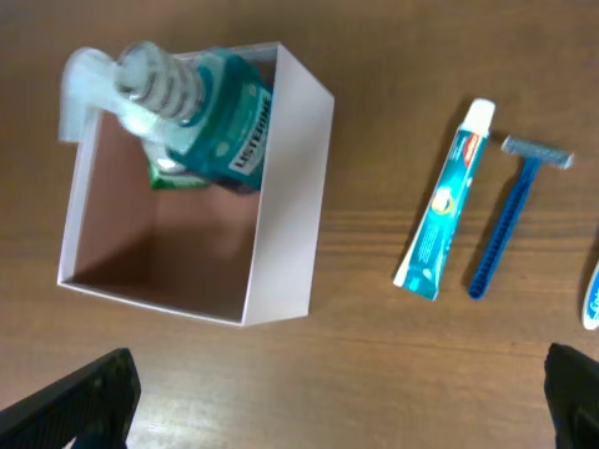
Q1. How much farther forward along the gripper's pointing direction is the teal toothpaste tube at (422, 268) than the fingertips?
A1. 18.7cm.

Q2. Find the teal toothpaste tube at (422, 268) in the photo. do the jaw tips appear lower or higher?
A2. Lower.

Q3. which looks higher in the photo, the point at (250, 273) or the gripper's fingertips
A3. The point at (250, 273).

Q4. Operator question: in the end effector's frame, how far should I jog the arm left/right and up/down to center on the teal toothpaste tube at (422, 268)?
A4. 6.6cm to the right, then 8.4cm down.

